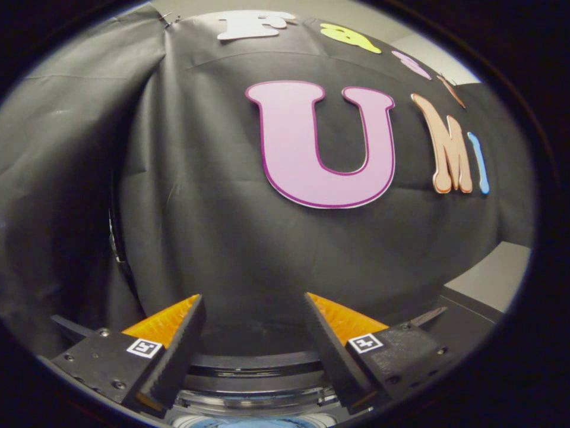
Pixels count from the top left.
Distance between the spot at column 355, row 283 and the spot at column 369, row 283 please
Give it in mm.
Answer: approx 31mm
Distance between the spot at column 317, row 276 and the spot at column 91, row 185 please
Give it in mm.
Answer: approx 420mm
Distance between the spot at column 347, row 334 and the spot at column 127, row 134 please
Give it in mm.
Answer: approx 454mm
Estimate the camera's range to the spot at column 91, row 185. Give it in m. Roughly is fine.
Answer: It's 0.19m away.
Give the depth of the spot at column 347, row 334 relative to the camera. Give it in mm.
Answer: It's 82mm away.
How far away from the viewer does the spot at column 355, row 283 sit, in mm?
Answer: Roughly 326mm.
